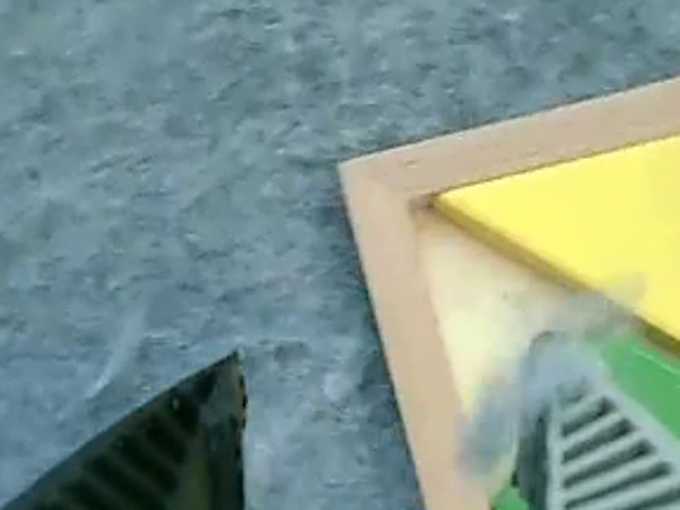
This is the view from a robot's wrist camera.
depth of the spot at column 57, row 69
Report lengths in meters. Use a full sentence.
From the viewpoint of this photo, the spot at column 57, row 69 is 0.196 m away.
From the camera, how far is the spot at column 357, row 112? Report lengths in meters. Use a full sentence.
The camera is separated from the spot at column 357, row 112 by 0.192 m.
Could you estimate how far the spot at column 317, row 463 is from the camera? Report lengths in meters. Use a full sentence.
Relative to the camera, the spot at column 317, row 463 sits at a depth of 0.181 m.
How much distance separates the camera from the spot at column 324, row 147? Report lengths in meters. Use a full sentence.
In camera coordinates, the spot at column 324, row 147 has a depth of 0.191 m.
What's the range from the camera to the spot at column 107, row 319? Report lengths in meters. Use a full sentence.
In this image, the depth of the spot at column 107, row 319 is roughly 0.187 m.
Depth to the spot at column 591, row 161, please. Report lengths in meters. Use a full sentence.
The spot at column 591, row 161 sits 0.178 m from the camera.
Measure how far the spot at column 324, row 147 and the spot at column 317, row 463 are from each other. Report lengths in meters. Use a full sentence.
The direct distance between the spot at column 324, row 147 and the spot at column 317, row 463 works out to 0.055 m.
